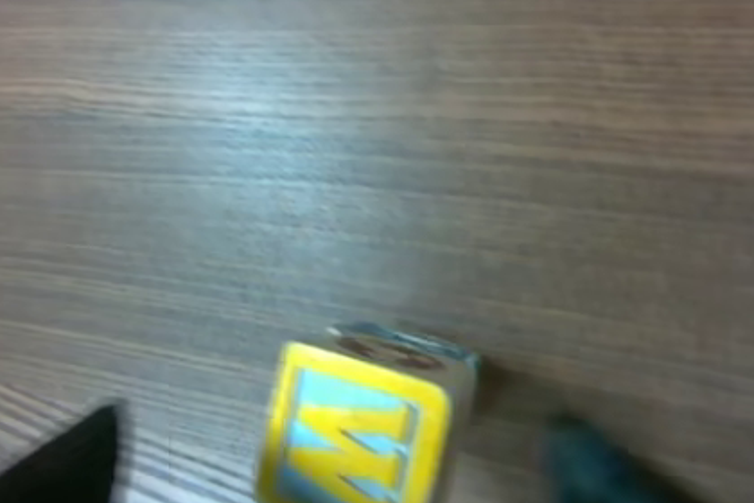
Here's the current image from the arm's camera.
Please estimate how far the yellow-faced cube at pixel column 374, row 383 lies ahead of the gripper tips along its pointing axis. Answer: approximately 0.6 cm
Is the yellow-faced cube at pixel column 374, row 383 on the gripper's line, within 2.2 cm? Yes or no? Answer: yes
